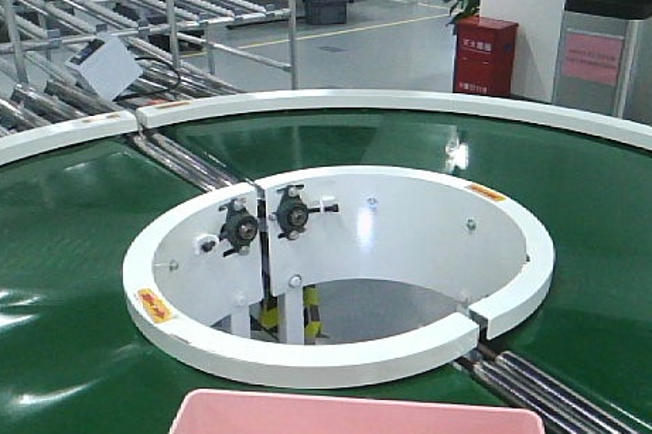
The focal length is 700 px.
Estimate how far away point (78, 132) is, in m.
1.548
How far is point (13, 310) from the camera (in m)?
0.962
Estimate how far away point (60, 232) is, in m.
1.178
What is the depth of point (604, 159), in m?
1.561
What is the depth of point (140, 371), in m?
0.833
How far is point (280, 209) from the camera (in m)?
1.266
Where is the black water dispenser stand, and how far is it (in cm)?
(615, 40), 328.3 cm
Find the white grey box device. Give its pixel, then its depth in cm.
(106, 64), 199.1 cm
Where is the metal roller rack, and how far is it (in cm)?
(17, 21), 218.3 cm
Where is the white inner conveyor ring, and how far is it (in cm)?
(303, 276), 136.1 cm
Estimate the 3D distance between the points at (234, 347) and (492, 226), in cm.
54.3
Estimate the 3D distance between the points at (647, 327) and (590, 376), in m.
0.146
